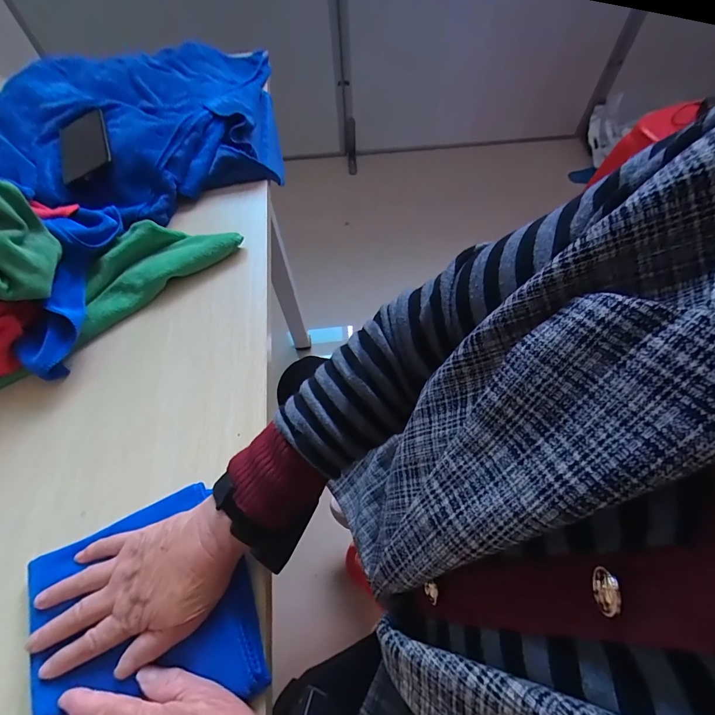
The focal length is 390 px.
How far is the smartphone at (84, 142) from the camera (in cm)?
59.0
